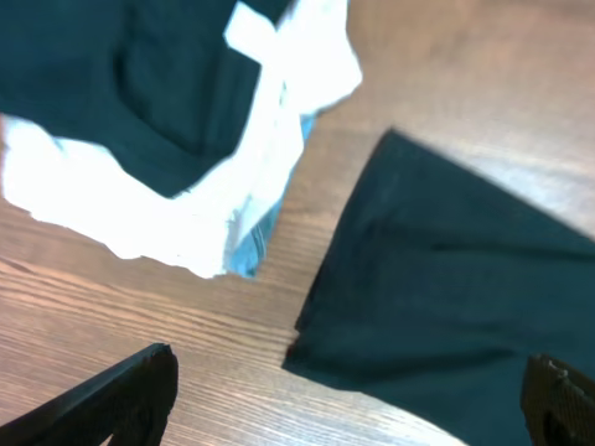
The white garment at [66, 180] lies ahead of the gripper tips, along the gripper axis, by 23.6 cm.
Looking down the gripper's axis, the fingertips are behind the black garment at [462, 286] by 24.9 cm.
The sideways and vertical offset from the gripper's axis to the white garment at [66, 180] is 23.3 cm left and 3.9 cm down.
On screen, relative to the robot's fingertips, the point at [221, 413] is lower.
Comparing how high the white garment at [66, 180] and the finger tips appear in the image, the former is higher.
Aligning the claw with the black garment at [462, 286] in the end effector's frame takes 10.6 cm right and 15.1 cm down.
